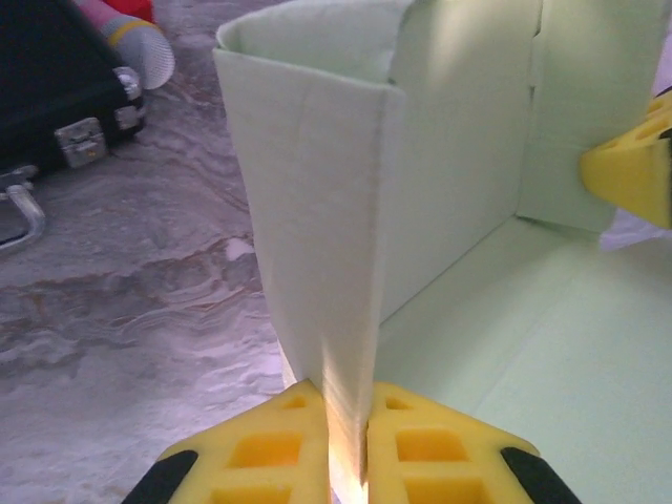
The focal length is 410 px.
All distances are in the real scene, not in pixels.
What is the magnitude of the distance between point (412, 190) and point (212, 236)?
0.703 feet

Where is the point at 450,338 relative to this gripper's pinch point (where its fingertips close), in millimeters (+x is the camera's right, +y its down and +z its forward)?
(38, -4, 55)

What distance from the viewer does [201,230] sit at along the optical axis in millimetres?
316

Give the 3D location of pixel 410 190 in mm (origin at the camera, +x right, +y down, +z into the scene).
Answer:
(24, -21, 141)

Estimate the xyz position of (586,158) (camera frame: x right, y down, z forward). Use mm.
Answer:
(98, -38, 164)

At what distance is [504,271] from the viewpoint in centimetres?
17.2

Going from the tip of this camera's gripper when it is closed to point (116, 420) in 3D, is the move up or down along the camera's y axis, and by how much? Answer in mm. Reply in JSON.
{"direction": "down", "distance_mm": 68}

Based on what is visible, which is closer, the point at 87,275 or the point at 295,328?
the point at 295,328

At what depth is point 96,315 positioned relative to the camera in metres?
0.270

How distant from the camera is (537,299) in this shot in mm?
161

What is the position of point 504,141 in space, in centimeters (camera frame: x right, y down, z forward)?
(6.6, -4.5, 16.6)

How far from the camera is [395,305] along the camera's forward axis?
15.4 cm

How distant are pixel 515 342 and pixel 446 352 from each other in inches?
1.02

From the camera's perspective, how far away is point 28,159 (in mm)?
262

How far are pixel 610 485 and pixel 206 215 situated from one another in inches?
11.46

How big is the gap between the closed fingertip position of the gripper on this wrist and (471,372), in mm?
62

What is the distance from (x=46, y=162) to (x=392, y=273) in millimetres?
258

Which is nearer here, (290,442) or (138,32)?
(290,442)

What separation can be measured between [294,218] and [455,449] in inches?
1.76

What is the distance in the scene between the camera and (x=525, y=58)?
6.06 inches

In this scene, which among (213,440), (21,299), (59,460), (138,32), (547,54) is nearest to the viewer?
(213,440)

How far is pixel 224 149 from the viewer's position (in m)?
0.351

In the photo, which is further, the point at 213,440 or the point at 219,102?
the point at 219,102

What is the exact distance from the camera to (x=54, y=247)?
279 millimetres

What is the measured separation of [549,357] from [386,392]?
0.088 meters

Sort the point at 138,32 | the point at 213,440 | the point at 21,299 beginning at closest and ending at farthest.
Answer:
the point at 213,440 → the point at 21,299 → the point at 138,32

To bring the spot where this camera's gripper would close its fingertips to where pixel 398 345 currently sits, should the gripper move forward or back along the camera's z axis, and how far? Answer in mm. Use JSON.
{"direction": "forward", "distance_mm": 52}
